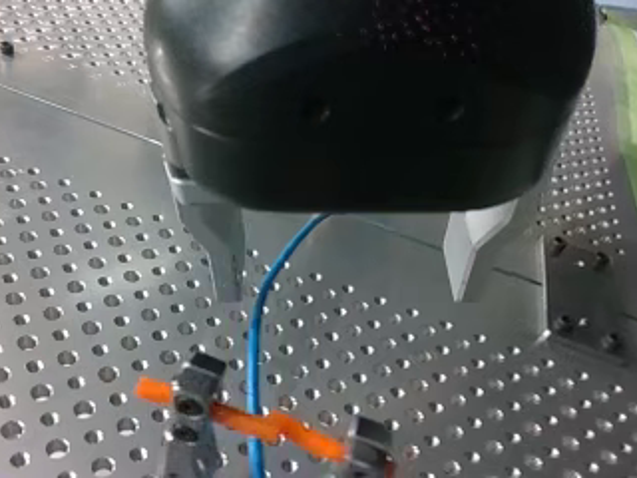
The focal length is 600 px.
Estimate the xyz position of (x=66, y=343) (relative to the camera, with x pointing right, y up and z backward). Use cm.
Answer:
(-11.7, -4.8, -27.7)

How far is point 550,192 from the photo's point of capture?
492mm

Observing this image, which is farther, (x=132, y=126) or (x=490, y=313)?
(x=132, y=126)

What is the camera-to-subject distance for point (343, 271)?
1.183ft

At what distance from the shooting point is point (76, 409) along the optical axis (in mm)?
256

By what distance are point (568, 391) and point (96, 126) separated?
1.104 feet

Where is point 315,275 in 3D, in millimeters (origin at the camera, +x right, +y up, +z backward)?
(-2, -22, -354)

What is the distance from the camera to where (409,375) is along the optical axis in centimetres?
31.3

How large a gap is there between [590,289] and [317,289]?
0.187 metres

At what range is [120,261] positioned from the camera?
32.7 centimetres

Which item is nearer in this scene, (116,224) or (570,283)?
(116,224)

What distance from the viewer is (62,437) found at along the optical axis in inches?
9.58

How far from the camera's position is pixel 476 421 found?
0.303m

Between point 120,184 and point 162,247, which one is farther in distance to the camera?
point 120,184

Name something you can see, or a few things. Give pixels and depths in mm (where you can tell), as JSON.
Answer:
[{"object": "orange-tabbed fork clip", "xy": [259, 423], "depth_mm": 86}, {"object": "blue cable", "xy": [259, 311]}]

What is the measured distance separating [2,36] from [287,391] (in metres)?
0.372

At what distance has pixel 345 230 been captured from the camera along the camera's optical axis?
392 millimetres

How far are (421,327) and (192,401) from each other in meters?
0.267
